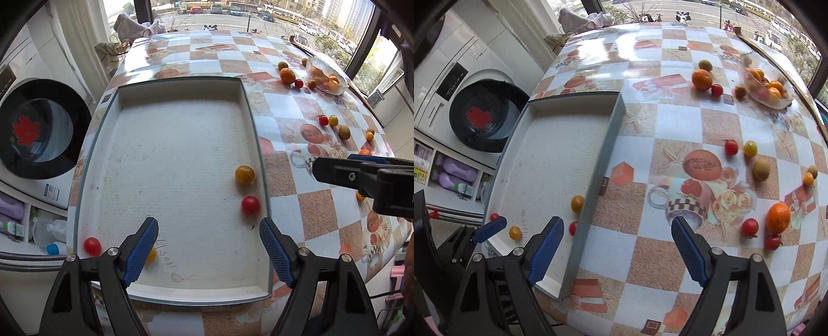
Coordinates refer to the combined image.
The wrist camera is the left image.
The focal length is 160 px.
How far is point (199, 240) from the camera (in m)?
0.159
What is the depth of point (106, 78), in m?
0.760
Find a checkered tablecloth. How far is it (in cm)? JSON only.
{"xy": [292, 103], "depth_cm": 24.7}
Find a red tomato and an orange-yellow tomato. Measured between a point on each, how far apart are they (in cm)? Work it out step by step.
Red tomato: pixel (250, 204), depth ≈ 16.0 cm
Orange-yellow tomato: pixel (245, 175), depth ≈ 17.4 cm
Difference across the image ≈ 3.1 cm
Depth difference = 17.4 − 16.0 = 1.4 cm
Total distance = √(difference across the image² + depth difference²) = √(3.1² + 1.4²) = 3.4 cm
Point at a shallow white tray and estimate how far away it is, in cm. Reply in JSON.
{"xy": [178, 160], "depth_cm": 19.3}
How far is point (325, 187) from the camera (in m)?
0.187
